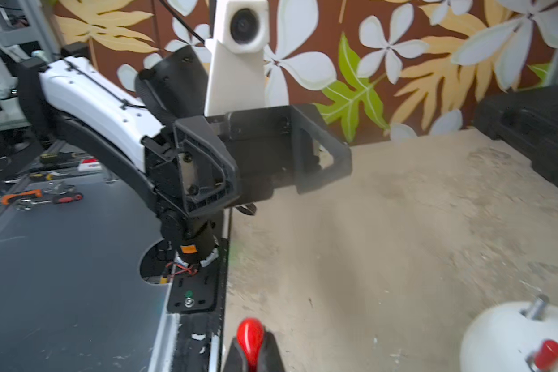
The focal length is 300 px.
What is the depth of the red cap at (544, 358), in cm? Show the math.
True span ≈ 2.4 cm
Opposite edges: (536, 369), (557, 343)
Span in pixels = √((557 − 536)² + (369 − 343)²) = 33 px
Distance from the camera = focal length × true span / span in pixels = 300 × 2.4 / 33 = 21.8 cm
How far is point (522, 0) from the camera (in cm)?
57.6
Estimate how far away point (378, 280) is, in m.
0.423
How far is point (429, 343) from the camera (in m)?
0.350
